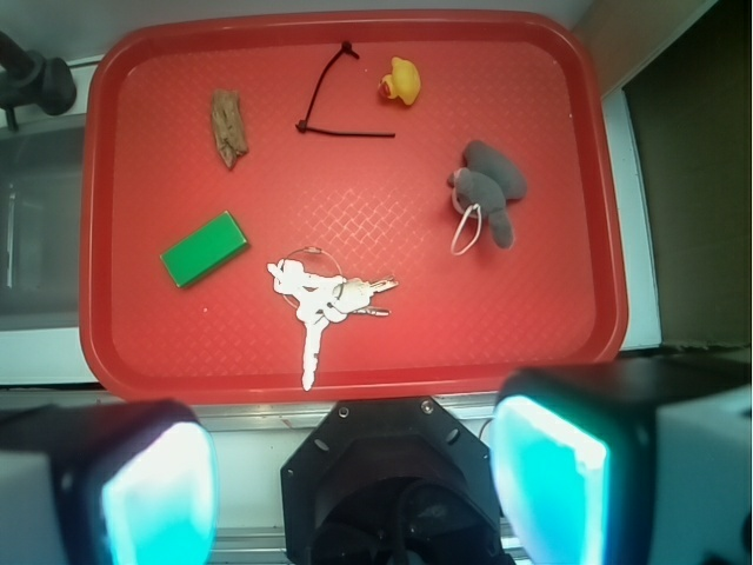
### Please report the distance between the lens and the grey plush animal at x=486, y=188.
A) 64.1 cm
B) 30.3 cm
B

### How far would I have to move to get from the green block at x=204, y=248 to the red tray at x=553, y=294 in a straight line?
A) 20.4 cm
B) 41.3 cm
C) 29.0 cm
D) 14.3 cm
C

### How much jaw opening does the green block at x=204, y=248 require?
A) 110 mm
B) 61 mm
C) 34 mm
C

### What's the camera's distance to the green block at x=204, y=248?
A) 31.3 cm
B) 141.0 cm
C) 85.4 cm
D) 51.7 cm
A

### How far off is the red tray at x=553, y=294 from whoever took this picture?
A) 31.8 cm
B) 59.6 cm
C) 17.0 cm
A

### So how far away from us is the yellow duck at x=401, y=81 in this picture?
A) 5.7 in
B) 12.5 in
B

